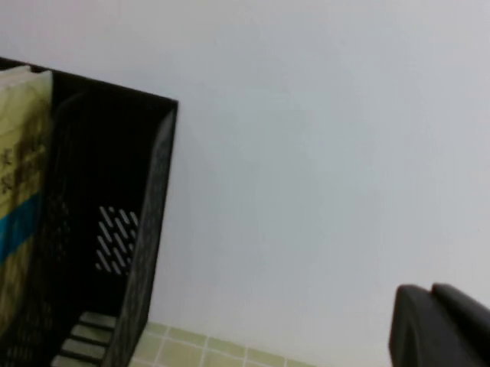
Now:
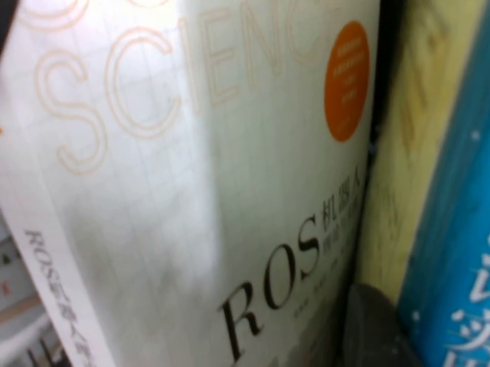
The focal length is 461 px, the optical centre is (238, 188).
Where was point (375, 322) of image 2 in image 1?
on the gripper
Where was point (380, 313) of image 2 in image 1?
on the gripper
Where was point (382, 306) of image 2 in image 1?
on the gripper
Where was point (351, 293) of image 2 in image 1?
on the gripper
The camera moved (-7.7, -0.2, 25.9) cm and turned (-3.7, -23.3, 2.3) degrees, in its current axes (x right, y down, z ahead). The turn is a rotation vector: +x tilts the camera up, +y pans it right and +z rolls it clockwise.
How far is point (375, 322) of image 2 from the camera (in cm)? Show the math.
In image 1: it moves with the camera, so can't triangulate
Estimated depth ≈ 9.1 cm
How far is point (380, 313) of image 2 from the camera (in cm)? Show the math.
In image 1: it moves with the camera, so can't triangulate
Estimated depth ≈ 9.5 cm
